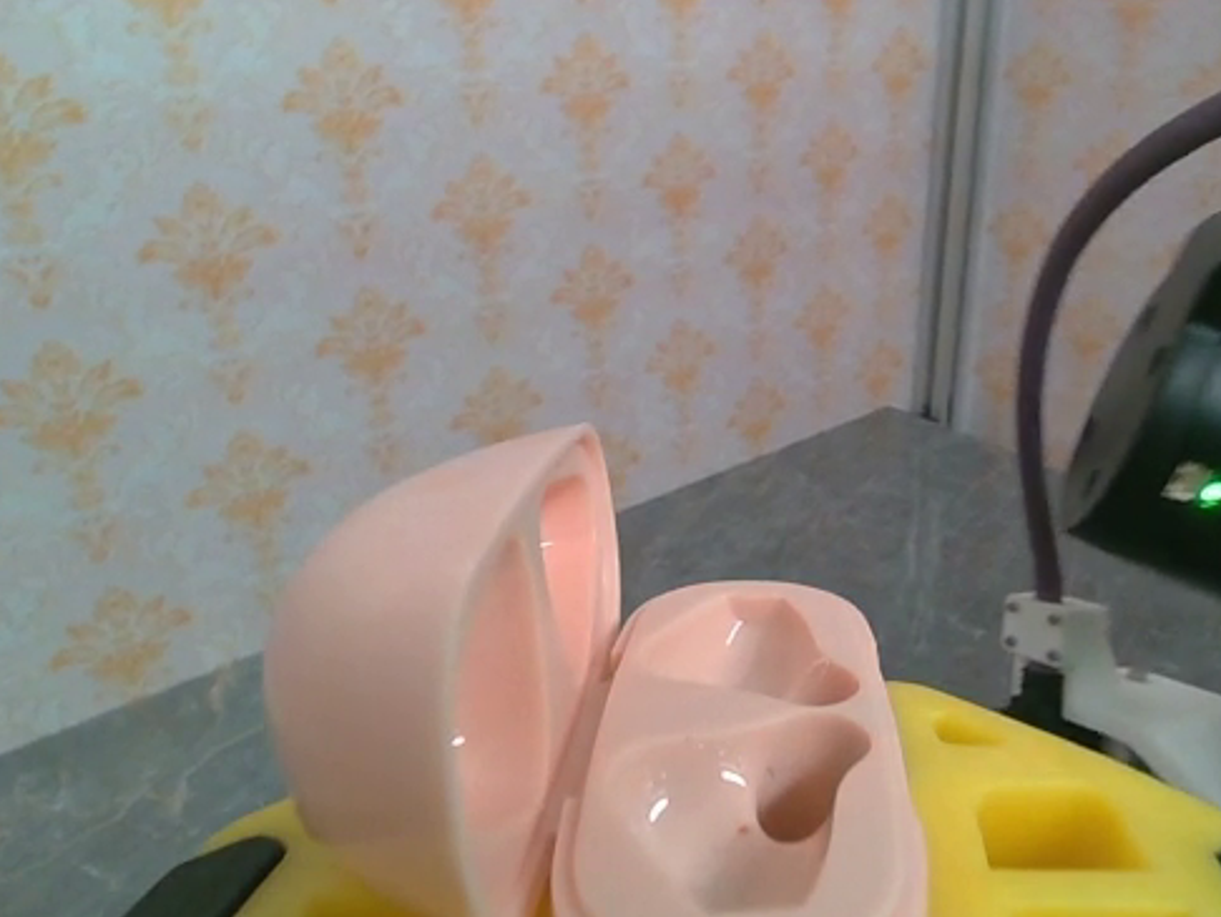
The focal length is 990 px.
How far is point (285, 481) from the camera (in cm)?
51.8
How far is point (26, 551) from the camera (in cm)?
44.3
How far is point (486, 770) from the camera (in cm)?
6.2
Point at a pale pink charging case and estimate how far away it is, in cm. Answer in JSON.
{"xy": [699, 777], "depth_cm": 6.4}
